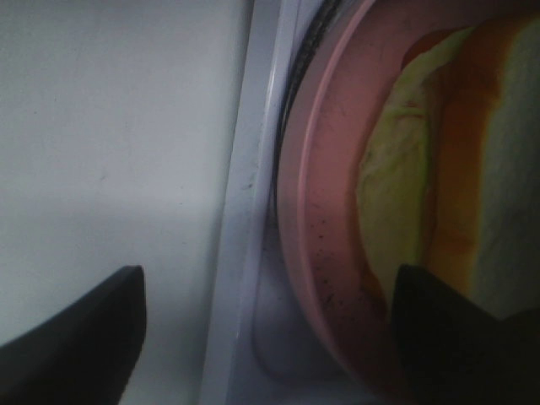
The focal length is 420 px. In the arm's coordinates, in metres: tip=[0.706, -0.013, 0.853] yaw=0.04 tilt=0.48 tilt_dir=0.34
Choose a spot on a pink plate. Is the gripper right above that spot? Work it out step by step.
Pink plate: at (353, 71)
Going straight down, the gripper lands at: (168, 202)
Error right in the picture ≈ 0.070 m
Error up in the picture ≈ 0.065 m
Picture right, in the arm's axes = (cos(yaw), sin(yaw)) = (cos(0.04), sin(0.04)) = (0.999, 0.040)
Picture up, in the arm's axes = (-sin(yaw), cos(yaw)) = (-0.040, 0.999)
Move = error right * picture right + error up * picture up = 0.070 * (0.999, 0.040) + 0.065 * (-0.040, 0.999) = (0.067, 0.068) m
Goal = tip + move = (0.706, -0.013) + (0.067, 0.068) = (0.773, 0.055) m
Length of the move = sqrt(0.067^2 + 0.068^2) = 0.095 m
Lined up (within 0.02 m)? 0.095 >= 0.02, so no
